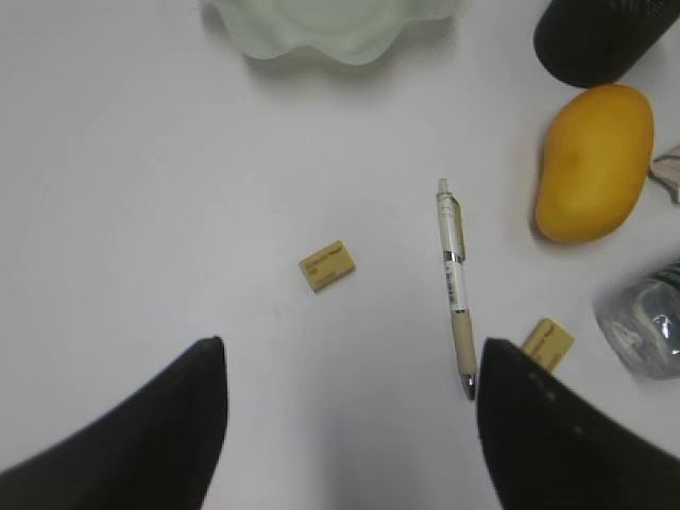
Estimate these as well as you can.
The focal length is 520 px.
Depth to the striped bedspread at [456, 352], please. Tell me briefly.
The camera can't see the striped bedspread from here.
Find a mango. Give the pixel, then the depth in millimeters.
[594, 162], 320 millimetres
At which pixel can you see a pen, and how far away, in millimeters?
[453, 283], 339 millimetres
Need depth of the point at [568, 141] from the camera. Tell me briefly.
I'd say 334 millimetres.
